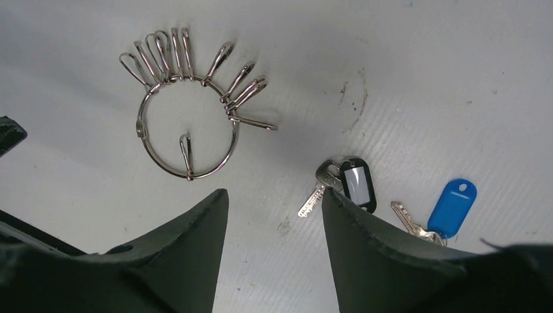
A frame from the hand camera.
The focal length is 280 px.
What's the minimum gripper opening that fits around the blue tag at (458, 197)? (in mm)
22 mm.

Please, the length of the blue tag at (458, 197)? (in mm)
44 mm.

